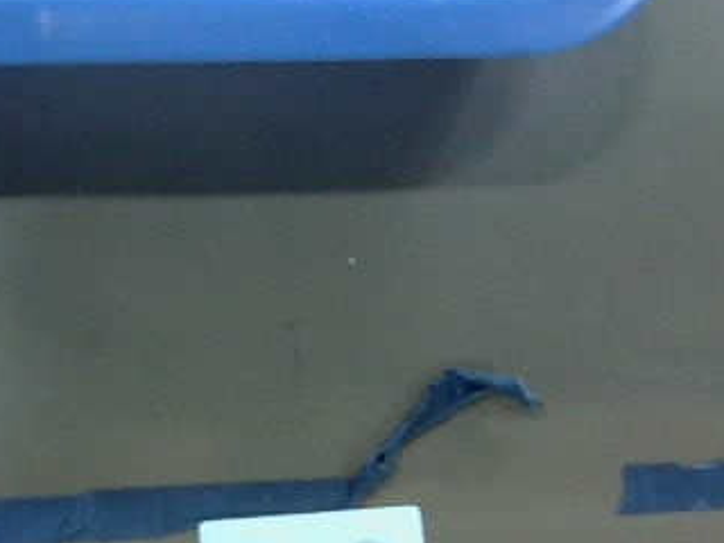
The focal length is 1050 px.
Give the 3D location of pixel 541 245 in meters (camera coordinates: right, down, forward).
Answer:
(0.039, -0.005, 0.234)

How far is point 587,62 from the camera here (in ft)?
0.819

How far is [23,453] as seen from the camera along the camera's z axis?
0.657 ft

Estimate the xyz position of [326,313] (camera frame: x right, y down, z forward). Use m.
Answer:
(-0.007, 0.009, 0.221)

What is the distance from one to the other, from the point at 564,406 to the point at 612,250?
1.45 inches

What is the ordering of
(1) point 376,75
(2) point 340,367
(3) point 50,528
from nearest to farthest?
(3) point 50,528 < (2) point 340,367 < (1) point 376,75

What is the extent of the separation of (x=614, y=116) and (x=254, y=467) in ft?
0.374

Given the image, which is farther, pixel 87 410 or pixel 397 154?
pixel 397 154

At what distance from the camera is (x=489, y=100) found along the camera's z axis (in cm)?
24.2

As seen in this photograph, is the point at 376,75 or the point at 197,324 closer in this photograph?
the point at 197,324

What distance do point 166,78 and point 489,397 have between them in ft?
0.320

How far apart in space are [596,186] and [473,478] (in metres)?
0.071

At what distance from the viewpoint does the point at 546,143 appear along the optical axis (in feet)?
0.793

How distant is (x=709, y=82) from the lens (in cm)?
25.5

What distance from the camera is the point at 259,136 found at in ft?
0.751

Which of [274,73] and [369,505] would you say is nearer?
[369,505]

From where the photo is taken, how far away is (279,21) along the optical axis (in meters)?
0.199

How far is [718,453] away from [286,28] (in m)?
0.125

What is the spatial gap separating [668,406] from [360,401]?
6.6 centimetres

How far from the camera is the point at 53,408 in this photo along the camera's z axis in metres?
0.204

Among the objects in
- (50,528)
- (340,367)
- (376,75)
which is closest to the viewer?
(50,528)

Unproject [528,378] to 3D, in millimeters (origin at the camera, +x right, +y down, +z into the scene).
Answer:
(35, 23, 225)

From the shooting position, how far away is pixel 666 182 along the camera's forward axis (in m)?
0.245
